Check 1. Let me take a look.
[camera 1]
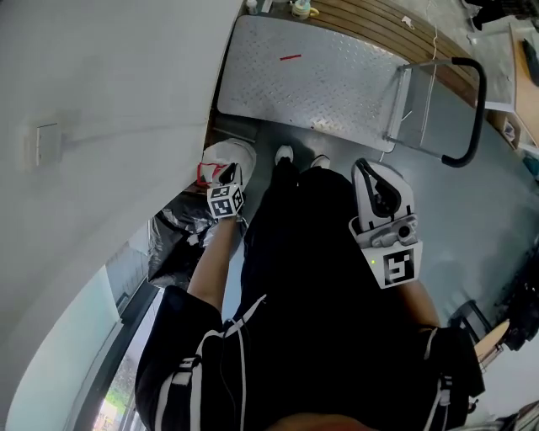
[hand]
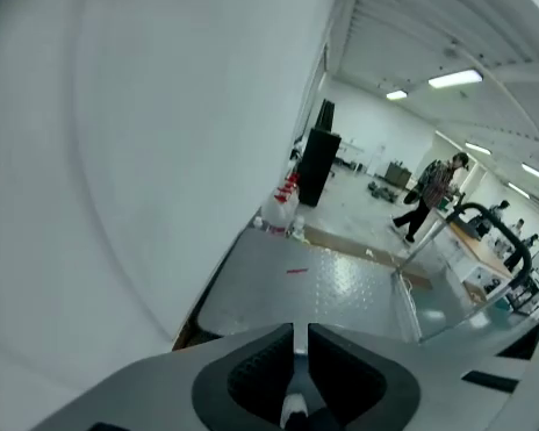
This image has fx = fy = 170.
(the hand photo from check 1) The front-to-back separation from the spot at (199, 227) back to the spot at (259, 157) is 428 mm.
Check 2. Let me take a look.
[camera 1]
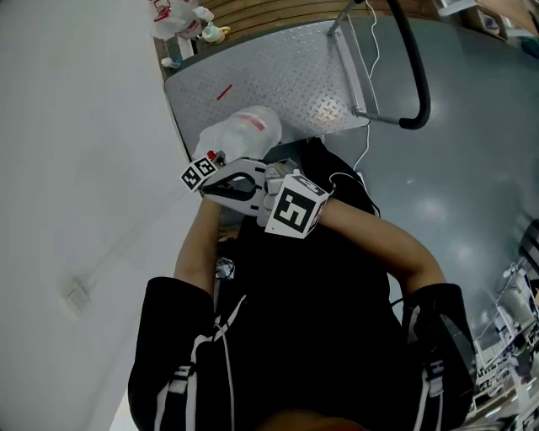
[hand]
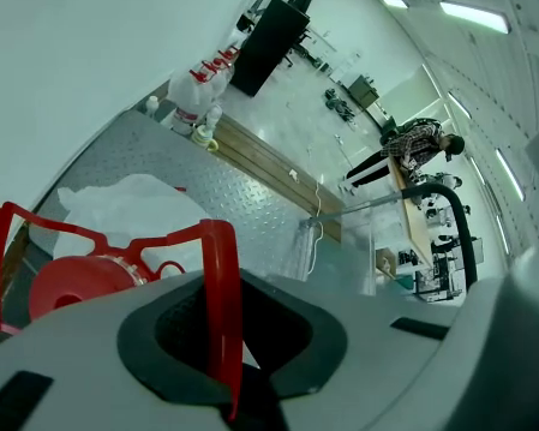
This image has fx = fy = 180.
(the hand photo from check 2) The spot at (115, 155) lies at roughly 474 mm from the camera.
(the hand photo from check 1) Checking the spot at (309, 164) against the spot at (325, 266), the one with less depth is the spot at (325, 266).
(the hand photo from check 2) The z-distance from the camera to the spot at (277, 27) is 1150 mm.
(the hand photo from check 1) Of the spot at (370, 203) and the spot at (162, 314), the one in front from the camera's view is the spot at (162, 314).
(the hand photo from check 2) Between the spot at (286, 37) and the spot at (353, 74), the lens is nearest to the spot at (286, 37).
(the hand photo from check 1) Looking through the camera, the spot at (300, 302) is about 708 mm away.
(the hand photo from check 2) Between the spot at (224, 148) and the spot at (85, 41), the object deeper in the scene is the spot at (224, 148).
